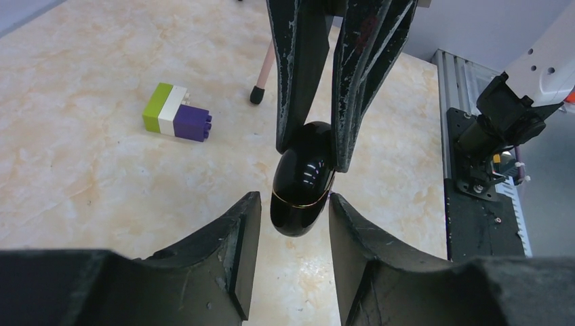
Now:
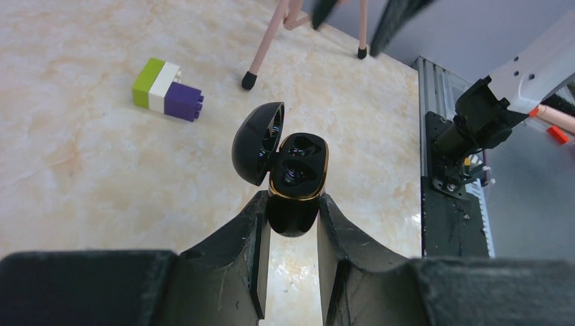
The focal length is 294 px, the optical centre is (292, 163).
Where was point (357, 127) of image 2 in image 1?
[371, 132]
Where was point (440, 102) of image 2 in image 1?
[463, 96]
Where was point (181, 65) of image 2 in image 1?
[189, 87]
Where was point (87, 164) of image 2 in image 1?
[103, 192]
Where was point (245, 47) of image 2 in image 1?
[253, 60]
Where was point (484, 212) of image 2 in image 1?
[519, 213]
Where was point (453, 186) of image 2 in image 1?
[480, 187]
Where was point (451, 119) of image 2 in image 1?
[475, 116]
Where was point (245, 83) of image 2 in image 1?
[253, 97]
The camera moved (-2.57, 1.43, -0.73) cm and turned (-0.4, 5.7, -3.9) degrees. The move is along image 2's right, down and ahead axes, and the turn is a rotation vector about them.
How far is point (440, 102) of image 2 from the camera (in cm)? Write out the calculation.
Same point in image 1: (463, 96)
Lens distortion: small
Without the rotation = (463, 96) rotated by (0.4, -5.7, 3.9) degrees = (430, 108)
Disparity in x = 430 − 440 = -10 px
Pixels from centre = 430 − 292 = 138 px
Depth = (focal length × move right − pixels from centre × move ahead) / disparity = (294 × (-2.57) − 138 × (-0.73)) / (-10) = (-755.58 − (-100.74)) / (-10) = -654.84 / (-10) = 65.5 cm
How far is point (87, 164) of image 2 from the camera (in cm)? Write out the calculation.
Same point in image 1: (103, 192)
Lens distortion: small
Without the rotation = (103, 192) rotated by (0.4, -5.7, 3.9) degrees = (57, 177)
Disparity in x = 57 − 87 = -30 px
Pixels from centre = 57 − 292 = -235 px
Depth = (focal length × move right − pixels from centre × move ahead) / disparity = (294 × (-2.57) − (-235) × (-0.73)) / (-30) = (-755.58 − 171.55) / (-30) = -927.13 / (-30) = 30.9 cm
